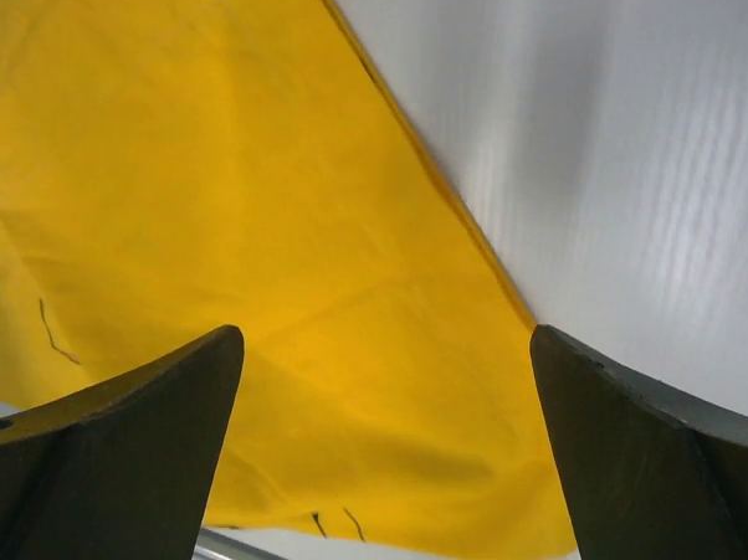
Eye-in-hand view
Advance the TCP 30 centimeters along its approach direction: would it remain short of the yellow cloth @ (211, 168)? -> no
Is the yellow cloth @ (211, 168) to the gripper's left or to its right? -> left
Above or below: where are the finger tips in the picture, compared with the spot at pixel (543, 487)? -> above
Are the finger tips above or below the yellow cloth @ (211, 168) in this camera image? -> below
